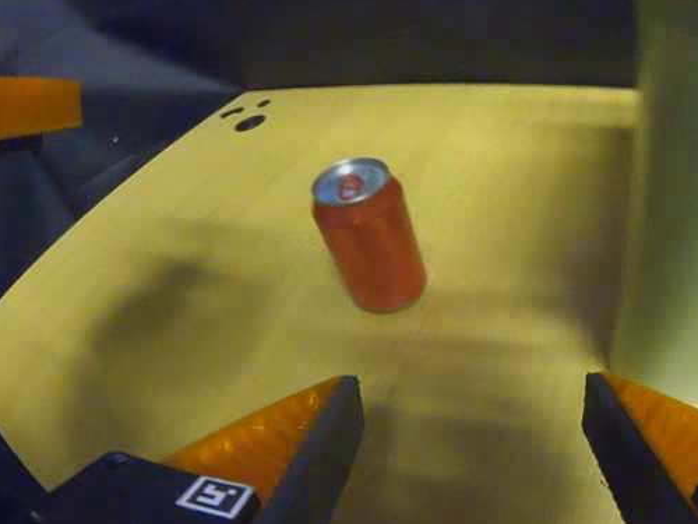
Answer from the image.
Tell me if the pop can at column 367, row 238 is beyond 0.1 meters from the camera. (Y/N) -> Y
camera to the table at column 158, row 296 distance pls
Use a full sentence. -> From where the picture was taken, the table at column 158, row 296 is about 0.436 meters away.
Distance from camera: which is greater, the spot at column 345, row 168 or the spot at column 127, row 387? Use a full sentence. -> Seen from the camera, of the spot at column 345, row 168 and the spot at column 127, row 387 the further one is the spot at column 127, row 387.
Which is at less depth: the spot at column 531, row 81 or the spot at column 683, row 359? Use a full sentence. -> In the comparison between the spot at column 531, row 81 and the spot at column 683, row 359, the closer to the camera is the spot at column 683, row 359.
